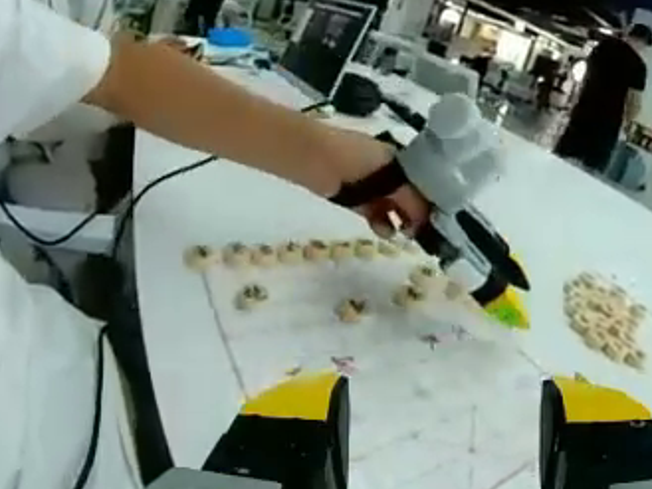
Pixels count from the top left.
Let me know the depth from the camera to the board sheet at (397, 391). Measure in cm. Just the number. 30.2
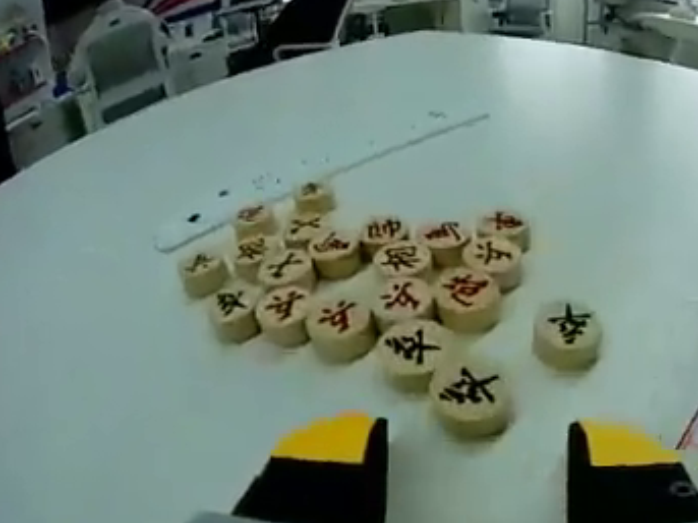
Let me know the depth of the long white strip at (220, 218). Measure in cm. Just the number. 28.1
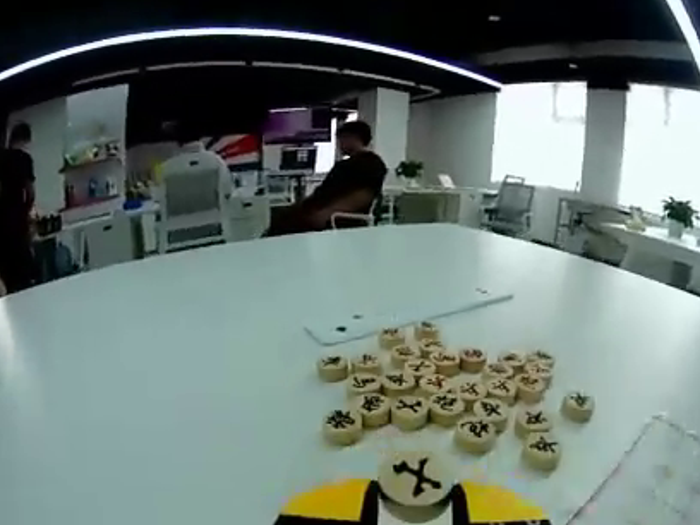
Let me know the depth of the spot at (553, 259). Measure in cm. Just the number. 71.6
